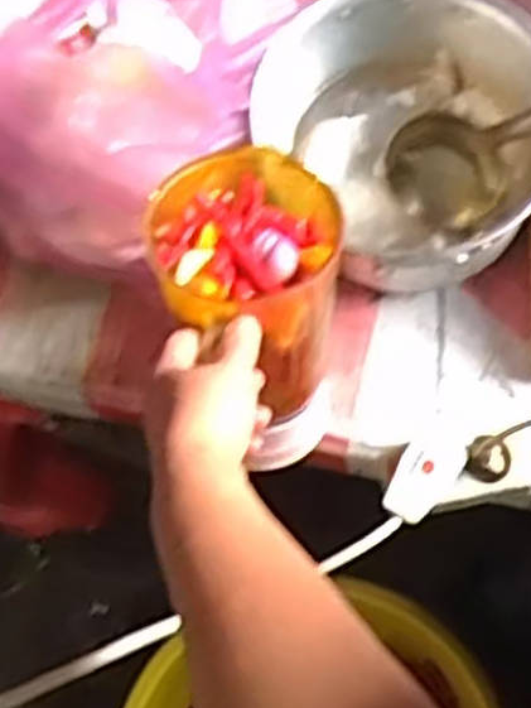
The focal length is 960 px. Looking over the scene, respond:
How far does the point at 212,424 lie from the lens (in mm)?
473

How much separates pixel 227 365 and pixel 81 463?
0.691 m

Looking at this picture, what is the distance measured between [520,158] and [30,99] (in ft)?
1.214

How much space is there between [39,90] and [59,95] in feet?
0.039

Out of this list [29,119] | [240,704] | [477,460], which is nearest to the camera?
[240,704]

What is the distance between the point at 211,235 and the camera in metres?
0.600

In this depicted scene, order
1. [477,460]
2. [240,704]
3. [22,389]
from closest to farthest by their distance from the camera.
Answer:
[240,704], [477,460], [22,389]

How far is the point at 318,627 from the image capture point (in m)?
0.369

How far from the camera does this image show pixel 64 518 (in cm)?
116.0

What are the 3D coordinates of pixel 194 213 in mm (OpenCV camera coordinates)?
(-42, -85, 616)

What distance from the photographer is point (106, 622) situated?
1.266 metres

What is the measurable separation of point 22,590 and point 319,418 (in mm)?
658

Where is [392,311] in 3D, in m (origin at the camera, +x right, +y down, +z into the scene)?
(0.104, -0.034, 0.783)

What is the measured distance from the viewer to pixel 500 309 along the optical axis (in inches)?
30.12

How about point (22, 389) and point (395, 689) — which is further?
point (22, 389)

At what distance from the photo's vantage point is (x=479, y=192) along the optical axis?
2.490ft

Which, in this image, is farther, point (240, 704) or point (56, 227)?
point (56, 227)

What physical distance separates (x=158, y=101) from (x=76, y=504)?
64.8cm

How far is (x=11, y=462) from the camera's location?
1127 millimetres

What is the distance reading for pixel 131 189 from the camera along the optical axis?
0.660 metres

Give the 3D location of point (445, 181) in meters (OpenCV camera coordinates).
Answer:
(0.142, -0.134, 0.756)

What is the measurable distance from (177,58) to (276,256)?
128 millimetres
